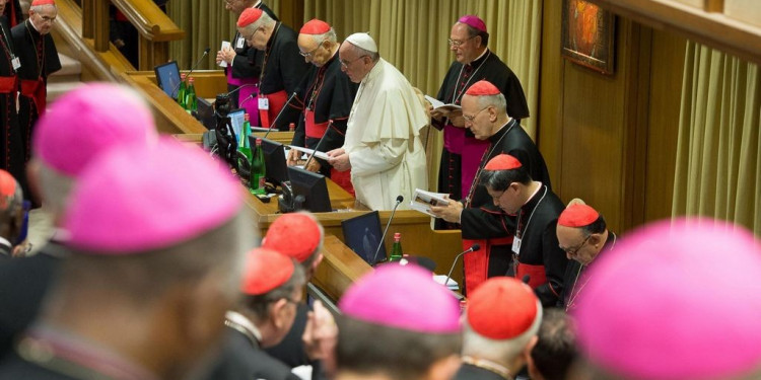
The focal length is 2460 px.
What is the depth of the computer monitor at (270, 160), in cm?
1367.2
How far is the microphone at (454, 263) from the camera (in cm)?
1125.0
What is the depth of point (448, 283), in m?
11.13
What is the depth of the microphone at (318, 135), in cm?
1464.1
